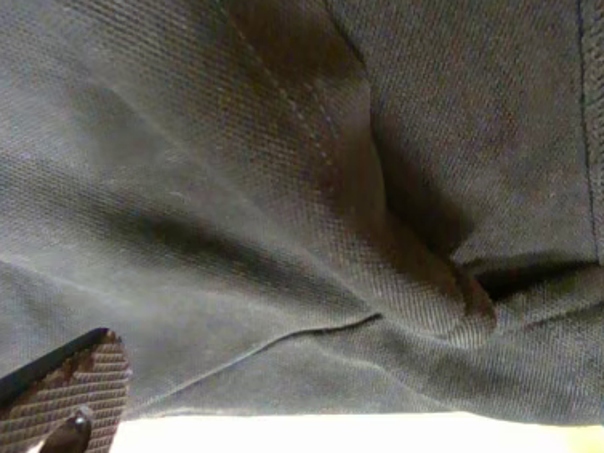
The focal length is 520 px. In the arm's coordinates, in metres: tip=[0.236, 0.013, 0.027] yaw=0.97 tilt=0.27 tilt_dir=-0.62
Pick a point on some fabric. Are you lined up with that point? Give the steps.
Fabric: pixel (276, 132)
Spot straight below the gripper: (365, 288)
Offset right in the image ≈ -0.015 m
Offset up in the image ≈ 0.037 m
Image right, in the arm's axes = (cos(yaw), sin(yaw)) = (cos(0.97), sin(0.97)) = (0.565, 0.825)
Image up, in the arm's axes = (-sin(yaw), cos(yaw)) = (-0.825, 0.565)
Move = offset right × image right + offset up × image up = -0.015 × (0.565, 0.825) + 0.037 × (-0.825, 0.565) = (-0.039, 0.009) m
New position = tip + move = (0.236, 0.013) + (-0.039, 0.009) = (0.197, 0.022) m
Length of the move = √((-0.039)² + 0.009²) = 0.040 m
Lined up (within 0.02 m)? 0.040 ≥ 0.02, so no
